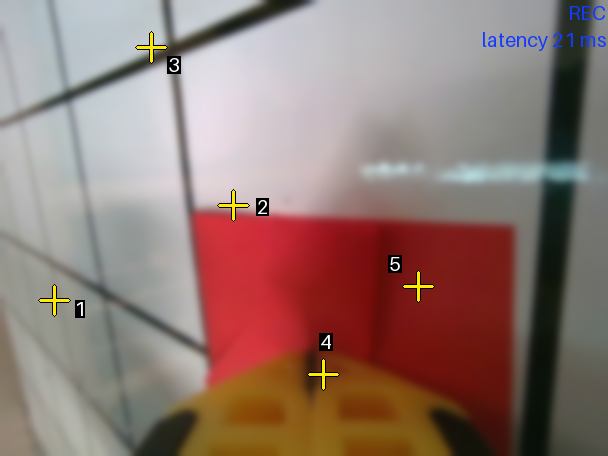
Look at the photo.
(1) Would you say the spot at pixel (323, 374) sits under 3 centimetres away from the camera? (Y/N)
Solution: N
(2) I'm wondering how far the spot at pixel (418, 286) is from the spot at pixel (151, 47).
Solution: about 11 centimetres
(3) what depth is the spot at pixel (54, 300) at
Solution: about 28 centimetres
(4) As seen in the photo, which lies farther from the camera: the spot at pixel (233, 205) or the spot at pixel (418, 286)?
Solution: the spot at pixel (233, 205)
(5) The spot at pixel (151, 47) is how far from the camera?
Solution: about 12 centimetres
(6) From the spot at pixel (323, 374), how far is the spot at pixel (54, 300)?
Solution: about 29 centimetres
